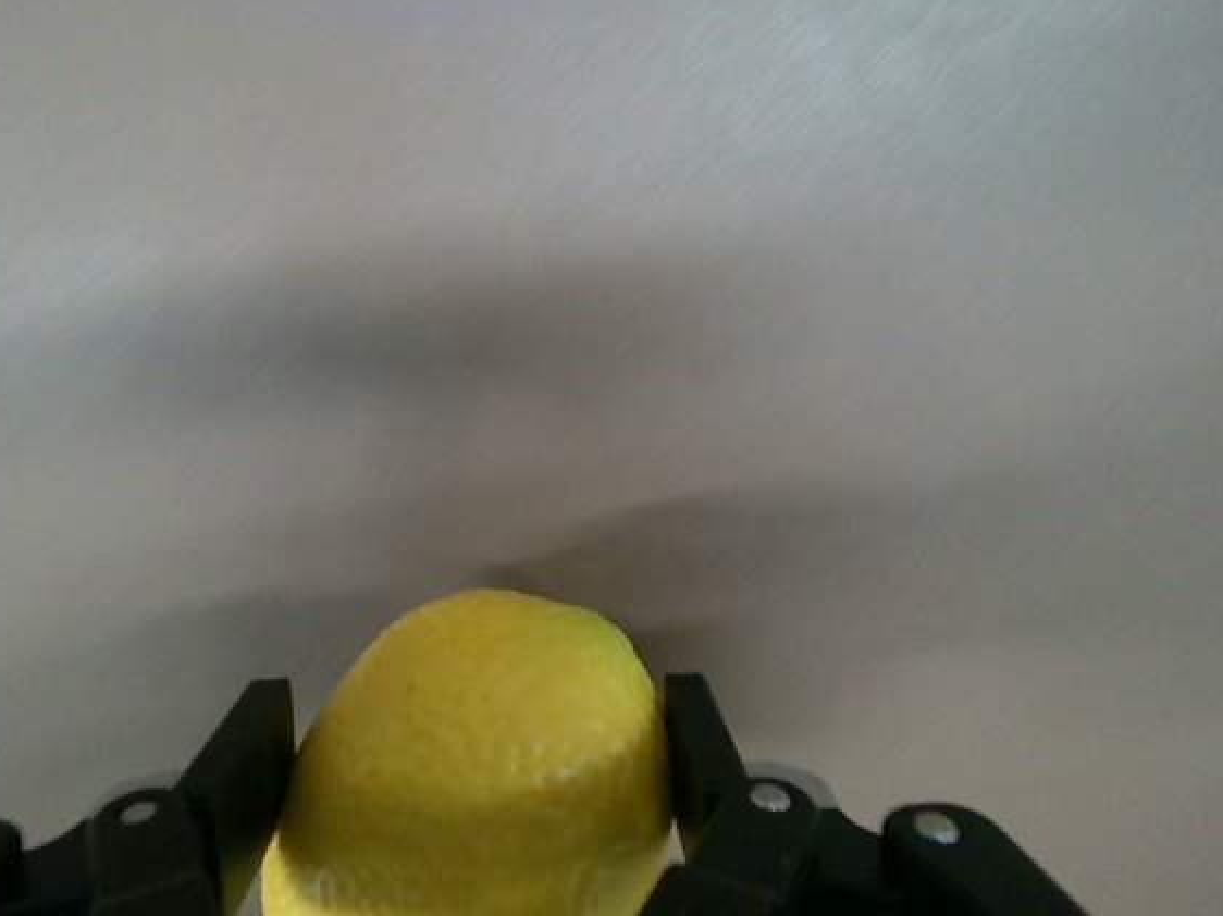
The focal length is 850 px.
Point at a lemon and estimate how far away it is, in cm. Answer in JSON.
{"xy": [482, 769], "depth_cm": 12.3}
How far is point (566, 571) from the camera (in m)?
0.177
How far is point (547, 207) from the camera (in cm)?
16.3
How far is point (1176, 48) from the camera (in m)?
0.144
